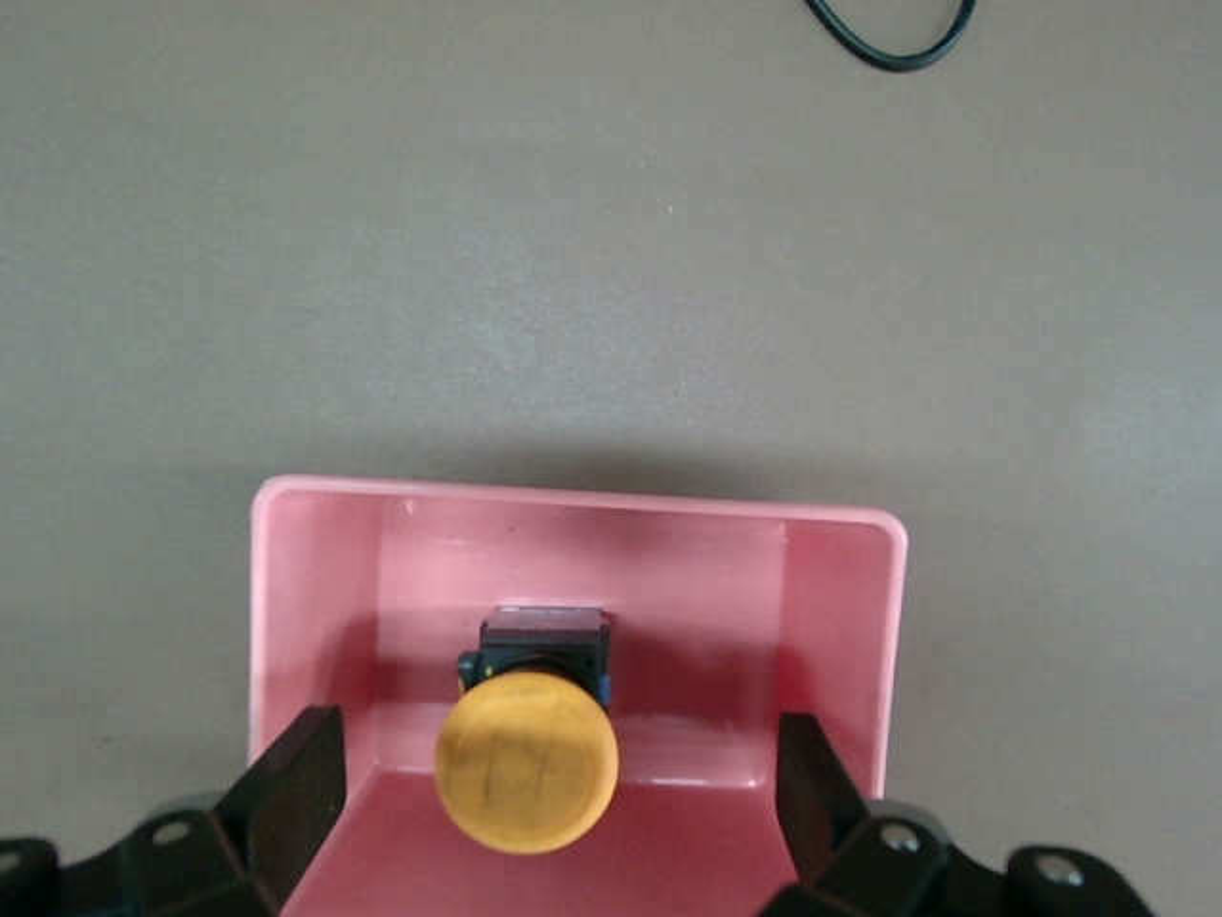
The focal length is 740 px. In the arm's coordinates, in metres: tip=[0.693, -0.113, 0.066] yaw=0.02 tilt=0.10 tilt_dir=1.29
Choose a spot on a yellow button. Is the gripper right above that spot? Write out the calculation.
Yellow button: at (527, 755)
Spot straight below the gripper: (567, 730)
Offset right in the picture ≈ -0.008 m
Offset up in the picture ≈ -0.001 m
Picture right, in the arm's axes = (cos(yaw), sin(yaw)) = (cos(0.02), sin(0.02)) = (1.000, 0.020)
Picture up, in the arm's axes = (-sin(yaw), cos(yaw)) = (-0.020, 1.000)
Move = offset right * picture right + offset up * picture up = -0.008 * (1.000, 0.020) + (-0.001) * (-0.020, 1.000) = (-0.008, -0.001) m
Target = tip + move = (0.693, -0.113) + (-0.008, -0.001) = (0.685, -0.114) m
Distance to move = sqrt((-0.008)^2 + (-0.001)^2) = 0.008 m
Lined up (within 0.02 m)? 0.008 < 0.02, so yes
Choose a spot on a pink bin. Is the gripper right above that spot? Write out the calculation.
Pink bin: at (753, 612)
Spot straight below the gripper: (567, 730)
Offset right in the picture ≈ 0.057 m
Offset up in the picture ≈ 0.010 m
Picture right, in the arm's axes = (cos(yaw), sin(yaw)) = (cos(0.02), sin(0.02)) = (1.000, 0.020)
Picture up, in the arm's axes = (-sin(yaw), cos(yaw)) = (-0.020, 1.000)
Move = offset right * picture right + offset up * picture up = 0.057 * (1.000, 0.020) + 0.010 * (-0.020, 1.000) = (0.057, 0.011) m
Target = tip + move = (0.693, -0.113) + (0.057, 0.011) = (0.750, -0.102) m
Distance to move = sqrt(0.057^2 + 0.011^2) = 0.058 m
Lined up (within 0.02 m)? 0.058 >= 0.02, so no
